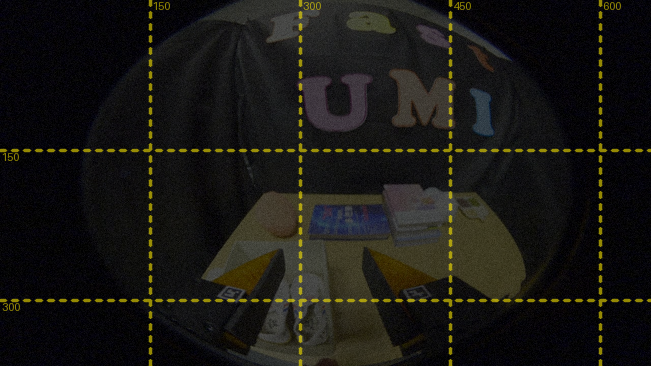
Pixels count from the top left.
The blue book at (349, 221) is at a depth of 54 cm.
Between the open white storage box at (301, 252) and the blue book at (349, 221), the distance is 25 cm.
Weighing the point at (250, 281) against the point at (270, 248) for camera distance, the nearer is the point at (250, 281).
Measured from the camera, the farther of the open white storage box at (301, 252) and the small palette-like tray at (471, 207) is the small palette-like tray.
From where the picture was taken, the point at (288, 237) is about 53 cm away.
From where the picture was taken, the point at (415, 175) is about 75 cm away.
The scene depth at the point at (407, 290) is 6 cm.
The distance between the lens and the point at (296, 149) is 77 cm.
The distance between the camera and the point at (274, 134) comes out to 75 cm.
